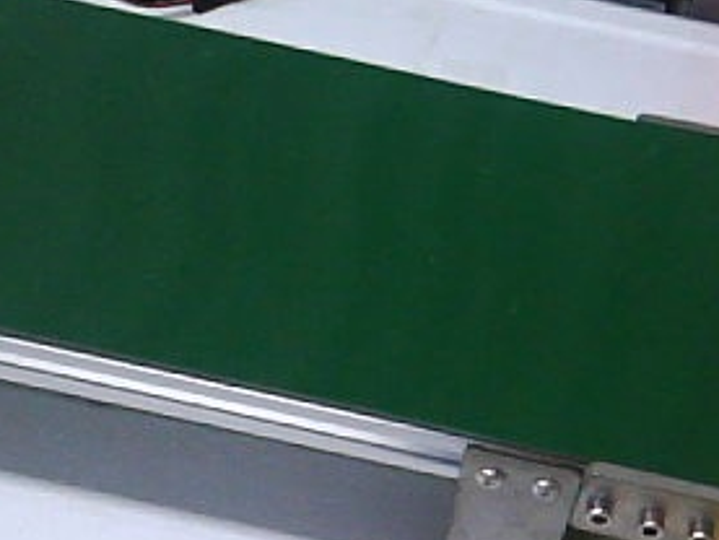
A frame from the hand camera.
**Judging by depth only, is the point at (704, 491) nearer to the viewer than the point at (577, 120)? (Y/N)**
Y.

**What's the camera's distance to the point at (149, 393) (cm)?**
36.1 cm.

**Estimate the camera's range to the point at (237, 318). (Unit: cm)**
37.1 cm.

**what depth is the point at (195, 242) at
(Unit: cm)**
39.0 cm.

